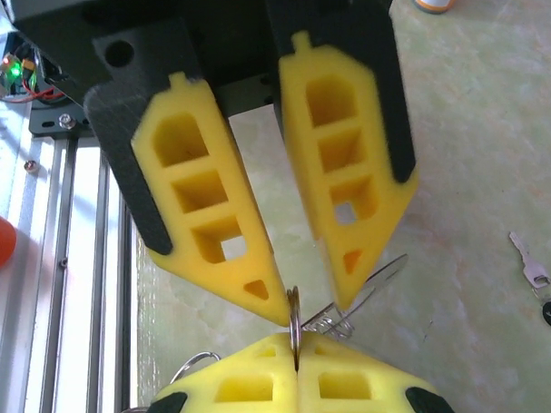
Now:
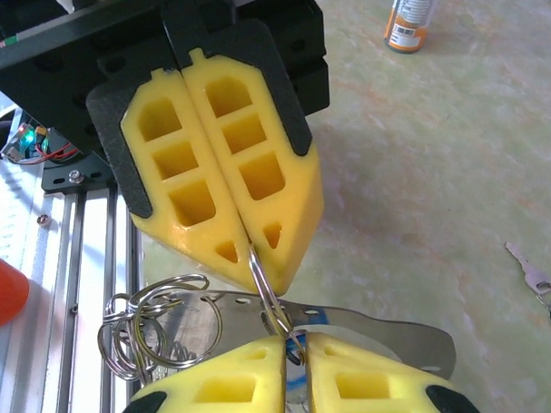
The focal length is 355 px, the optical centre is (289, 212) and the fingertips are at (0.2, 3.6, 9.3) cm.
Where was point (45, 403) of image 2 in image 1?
[33, 356]
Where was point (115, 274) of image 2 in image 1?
[107, 229]
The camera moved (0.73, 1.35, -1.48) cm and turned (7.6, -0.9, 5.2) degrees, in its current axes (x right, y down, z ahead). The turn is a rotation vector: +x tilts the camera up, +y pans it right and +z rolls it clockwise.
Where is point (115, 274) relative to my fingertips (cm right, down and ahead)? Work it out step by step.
Same point in image 1: (107, 229)
Lens distortion: small
Corrected for the turn = (107, 229) rotated by (-7.6, 0.9, -5.2) degrees = (115, 293)
Shift in y = 293 − 274 = 19 px
Pixels from centre = 293 − 212 = 81 px
Depth = (focal length × move down − pixels from centre × move ahead) / shift = (355 × 1.35 − 81 × (-1.48)) / 19 = (479.25 − (-119.88)) / 19 = 599.13 / 19 = 31.5 cm
Right of the camera ≈ -15.6 cm
Down from the camera ≈ 5.6 cm
From the fingertips = (right, down, depth) − fingertips = (-15.6, 5.6, 31.5) − (0.2, 3.6, 9.3) = (-15.8, 2.0, 22.2) cm
Between the fingers? no
